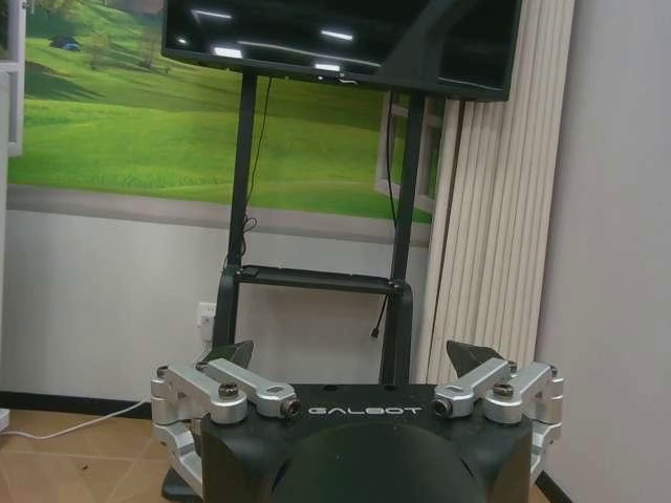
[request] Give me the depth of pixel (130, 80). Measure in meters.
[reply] 1.322 m
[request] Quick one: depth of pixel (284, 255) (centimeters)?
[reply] 140.4 cm
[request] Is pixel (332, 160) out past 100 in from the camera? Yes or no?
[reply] no
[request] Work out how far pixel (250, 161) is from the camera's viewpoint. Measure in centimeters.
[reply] 136.4 cm
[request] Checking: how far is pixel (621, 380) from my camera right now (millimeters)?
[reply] 992 mm
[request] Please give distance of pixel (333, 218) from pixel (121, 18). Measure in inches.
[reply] 36.9 in
